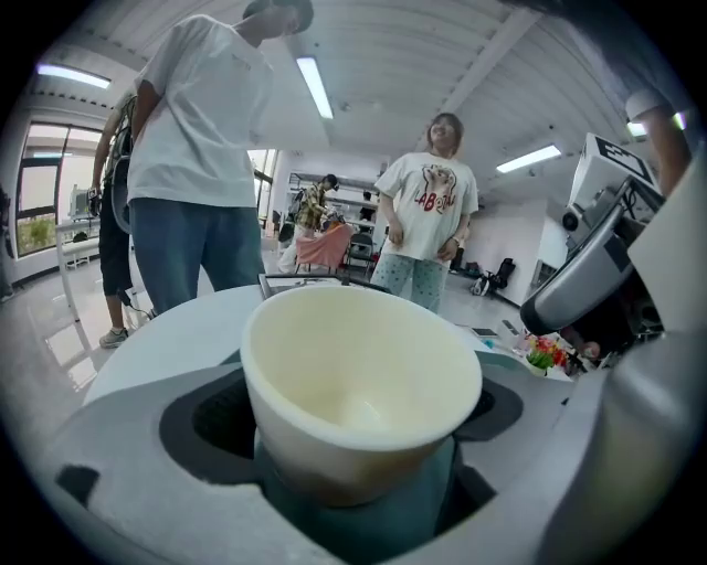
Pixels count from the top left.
Q: Need depth of pixel (345, 322) from the camera. Measure in m. Round it.
A: 0.1
Q: What's the depth of pixel (400, 138) in this frame? Measure in m. Round it.
A: 2.5
Q: Camera distance of pixel (344, 320)? Measure in m. Round it.
A: 0.1
Q: Pixel (362, 337) closer than pixel (370, 156)?
A: Yes
Q: From the camera, how far is pixel (455, 270)? Measure in m. Round it.
A: 4.2
